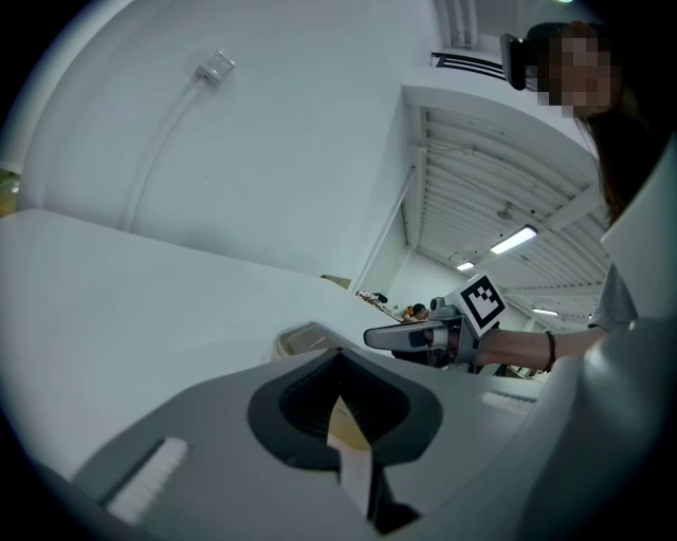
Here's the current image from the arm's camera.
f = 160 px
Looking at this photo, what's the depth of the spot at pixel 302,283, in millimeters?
608 mm
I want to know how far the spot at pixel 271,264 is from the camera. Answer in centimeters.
74.3 cm
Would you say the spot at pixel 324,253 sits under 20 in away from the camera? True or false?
False
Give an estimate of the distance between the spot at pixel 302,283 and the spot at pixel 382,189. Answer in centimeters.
129.8 cm
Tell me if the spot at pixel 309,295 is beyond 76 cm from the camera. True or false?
False
